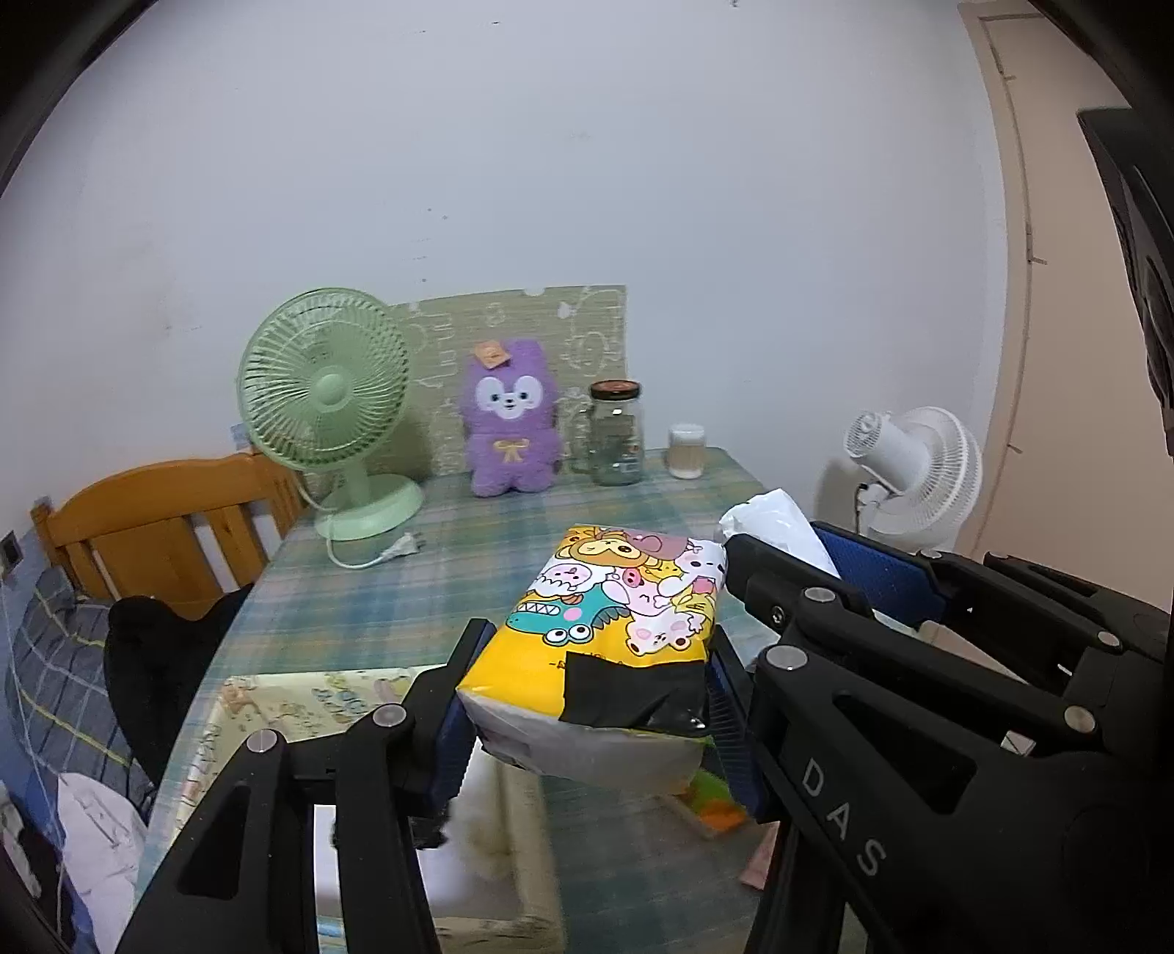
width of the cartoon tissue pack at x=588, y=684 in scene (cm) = 4.7
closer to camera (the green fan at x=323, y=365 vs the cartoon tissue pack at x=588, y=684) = cartoon tissue pack
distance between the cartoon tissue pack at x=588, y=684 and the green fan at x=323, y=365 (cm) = 47.8
